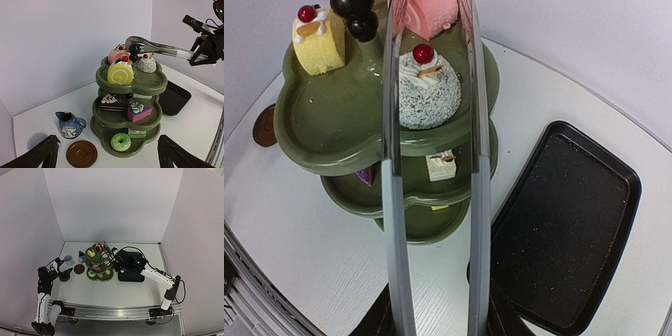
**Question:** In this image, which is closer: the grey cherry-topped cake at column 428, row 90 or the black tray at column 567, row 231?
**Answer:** The grey cherry-topped cake

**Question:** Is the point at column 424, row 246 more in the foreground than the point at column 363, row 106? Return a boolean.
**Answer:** False

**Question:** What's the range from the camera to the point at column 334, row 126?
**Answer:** 162 mm

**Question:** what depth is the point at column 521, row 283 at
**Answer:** 342 mm

